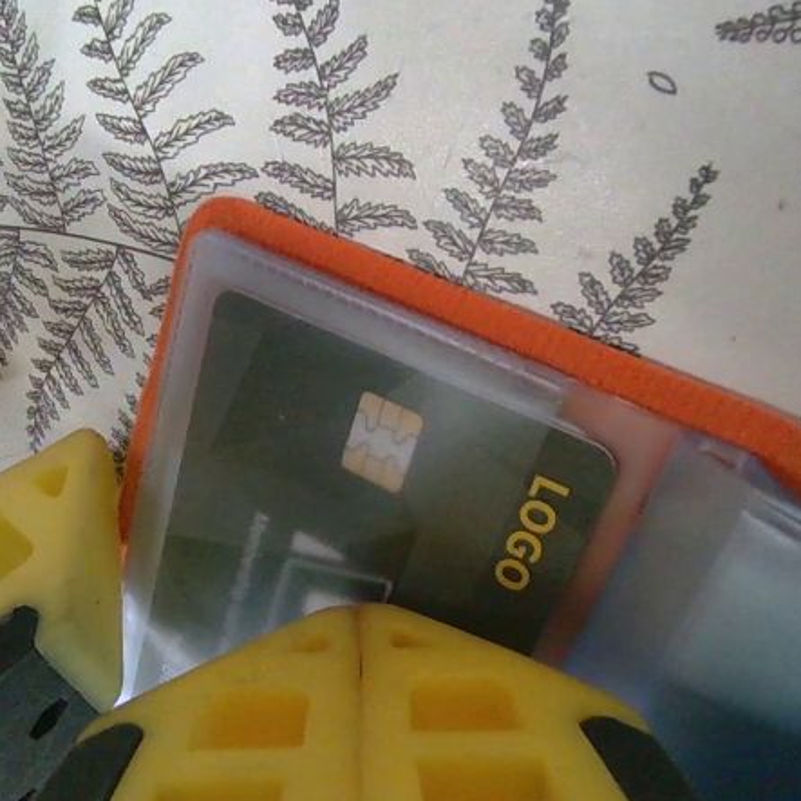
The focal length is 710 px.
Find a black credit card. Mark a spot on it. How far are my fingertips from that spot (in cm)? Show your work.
Where the fingertips would meet: pixel (359, 641), depth ≈ 9.3 cm
Black credit card: pixel (342, 480), depth ≈ 9.1 cm
Ahead = object depth - fingertip depth = 9.1 - 9.3 = -0.2 cm
Right of the fingertips ≈ -0.2 cm
Down from the fingertips ≈ -2.2 cm
Straight-line distance = √(ahead² + right² + down²) = √((-0.2)² + (-0.2)² + (-2.2)²) = 2.2 cm
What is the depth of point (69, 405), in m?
0.12
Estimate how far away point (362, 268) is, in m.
0.09
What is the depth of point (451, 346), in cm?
8.2
